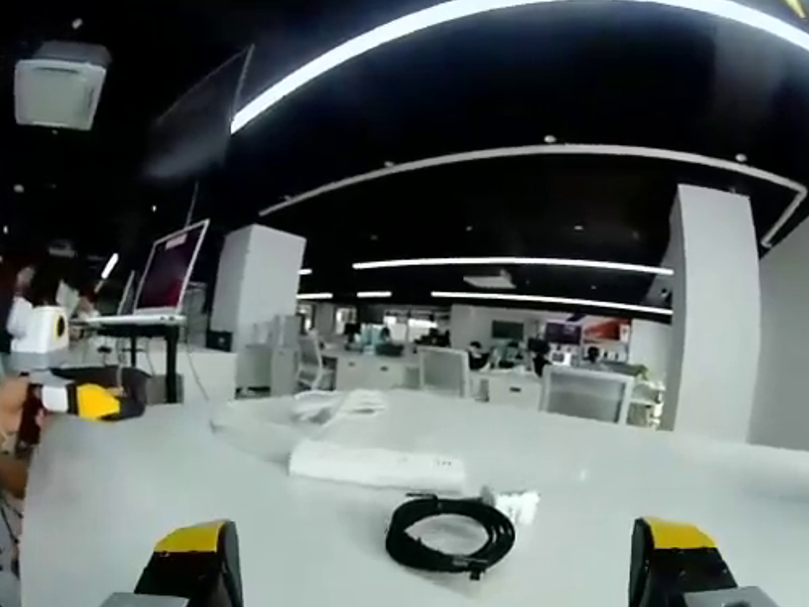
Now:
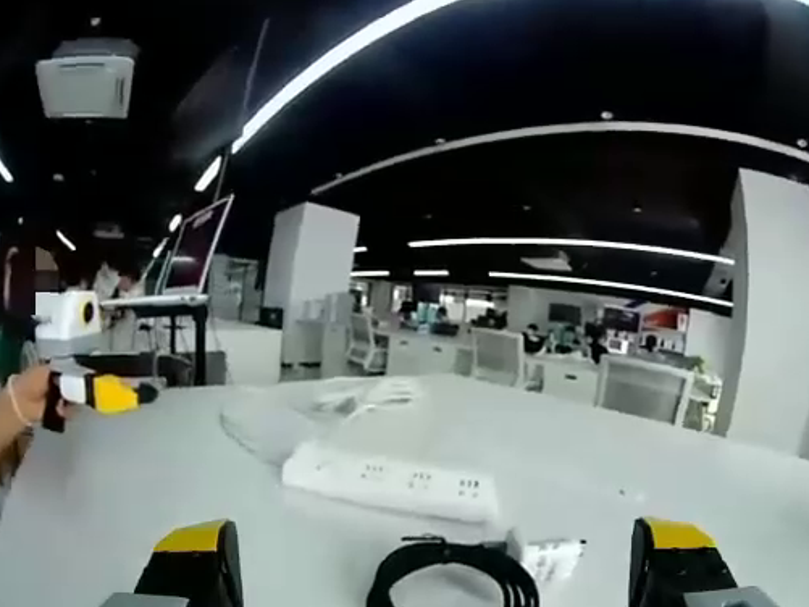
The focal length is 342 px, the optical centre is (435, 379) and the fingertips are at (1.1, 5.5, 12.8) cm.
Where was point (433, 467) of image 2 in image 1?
[412, 454]
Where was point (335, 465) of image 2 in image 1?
[332, 456]
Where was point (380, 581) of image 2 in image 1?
[395, 524]
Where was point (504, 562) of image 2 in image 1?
[483, 509]
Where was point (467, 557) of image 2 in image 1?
[455, 508]
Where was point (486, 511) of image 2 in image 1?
[457, 487]
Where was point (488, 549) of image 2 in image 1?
[469, 502]
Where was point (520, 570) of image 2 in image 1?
[496, 512]
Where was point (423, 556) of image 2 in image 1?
[423, 509]
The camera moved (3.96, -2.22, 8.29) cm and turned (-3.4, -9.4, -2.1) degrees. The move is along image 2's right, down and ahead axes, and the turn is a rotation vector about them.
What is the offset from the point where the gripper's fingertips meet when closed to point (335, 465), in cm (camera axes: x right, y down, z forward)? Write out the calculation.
Same point in image 1: (332, 456)
Lens distortion: small
With the camera's turn undone = (332, 456) rotated by (3.4, 9.4, 2.1) degrees = (389, 430)
Shift in x = 389 − 335 = 54 px
Pixels from centre = 389 − 435 = -46 px
Depth = (focal length × move right − pixels from centre × move ahead) / shift = (342 × 3.96 − (-46) × 8.29) / 54 = (1354.32 − (-381.34)) / 54 = 1735.66 / 54 = 32.1 cm
Right of the camera ≈ -9.9 cm
Down from the camera ≈ 8.5 cm
From the fingertips = (right, down, depth) − fingertips = (-9.9, 8.5, 32.1) − (1.1, 5.5, 12.8) = (-11.0, 3.0, 19.3) cm
Would the fingertips close on that exact spot? no
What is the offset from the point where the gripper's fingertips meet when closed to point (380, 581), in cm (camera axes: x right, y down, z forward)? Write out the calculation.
Same point in image 1: (395, 524)
Lens distortion: too large to triangulate
Depth ≈ 17.7 cm
Right of the camera ≈ -3.3 cm
Down from the camera ≈ 12.2 cm
From the fingertips = (right, down, depth) − fingertips = (-3.3, 12.2, 17.7) − (1.1, 5.5, 12.8) = (-4.4, 6.7, 4.9) cm
Would the fingertips close on that exact spot? no
